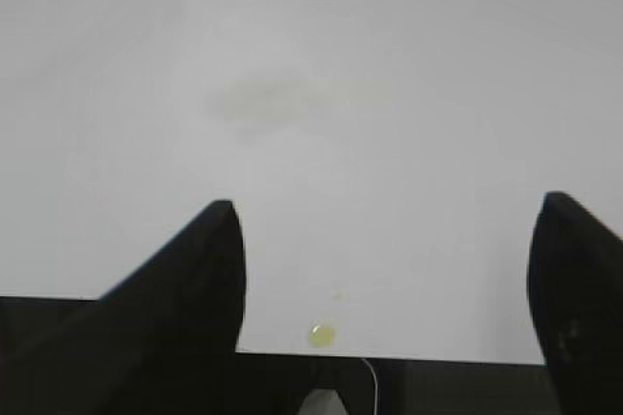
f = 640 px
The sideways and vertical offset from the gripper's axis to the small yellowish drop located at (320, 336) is 35 millimeters to the left and 183 millimeters down.
